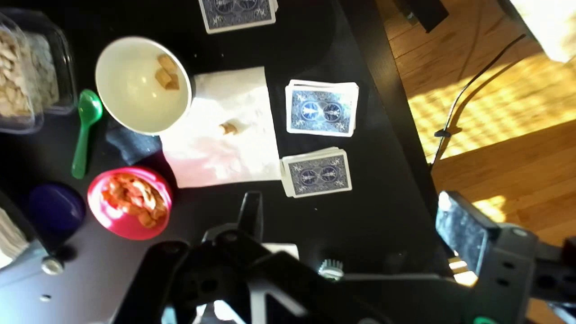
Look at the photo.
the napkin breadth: 16.5 cm
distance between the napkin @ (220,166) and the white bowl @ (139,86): 15.4 cm
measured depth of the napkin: 49.5 cm
